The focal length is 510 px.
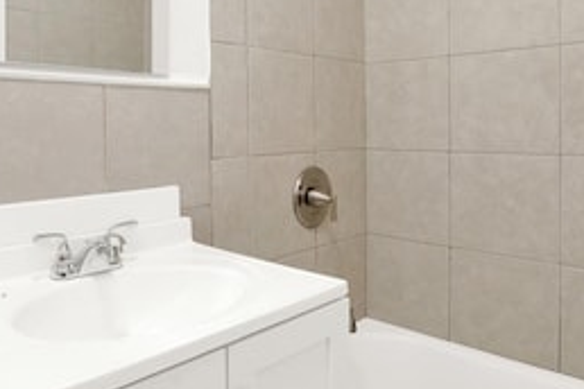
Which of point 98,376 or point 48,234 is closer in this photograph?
point 98,376

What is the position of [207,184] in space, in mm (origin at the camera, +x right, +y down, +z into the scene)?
(-237, -35, 1316)

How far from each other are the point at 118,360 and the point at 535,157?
4.49 feet

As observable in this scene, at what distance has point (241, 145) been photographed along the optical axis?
1402 millimetres

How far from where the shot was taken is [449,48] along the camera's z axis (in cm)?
169

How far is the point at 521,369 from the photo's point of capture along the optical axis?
1.63 meters

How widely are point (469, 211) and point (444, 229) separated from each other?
0.34 feet

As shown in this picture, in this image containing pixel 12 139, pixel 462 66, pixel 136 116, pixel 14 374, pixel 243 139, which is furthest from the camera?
pixel 462 66

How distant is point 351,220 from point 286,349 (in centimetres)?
105

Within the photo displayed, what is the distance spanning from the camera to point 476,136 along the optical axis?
1687 millimetres

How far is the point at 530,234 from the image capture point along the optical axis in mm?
1648

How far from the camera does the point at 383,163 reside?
6.18ft

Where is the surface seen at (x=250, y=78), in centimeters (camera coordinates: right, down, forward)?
(-13, -34, 141)

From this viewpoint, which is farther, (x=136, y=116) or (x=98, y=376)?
(x=136, y=116)

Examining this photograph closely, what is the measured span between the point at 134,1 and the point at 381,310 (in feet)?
4.53

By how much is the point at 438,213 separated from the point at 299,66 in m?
0.67

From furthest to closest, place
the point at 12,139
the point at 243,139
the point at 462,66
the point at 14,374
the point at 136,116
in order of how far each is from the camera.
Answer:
the point at 462,66 > the point at 243,139 > the point at 136,116 > the point at 12,139 > the point at 14,374

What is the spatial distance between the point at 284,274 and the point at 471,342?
1031 millimetres

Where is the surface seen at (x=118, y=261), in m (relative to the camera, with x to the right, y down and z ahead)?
(-0.37, 0.13, 1.02)

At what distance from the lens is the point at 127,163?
3.68 feet

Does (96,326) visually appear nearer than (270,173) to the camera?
Yes

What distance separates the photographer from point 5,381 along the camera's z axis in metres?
0.56

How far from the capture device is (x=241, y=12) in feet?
4.46
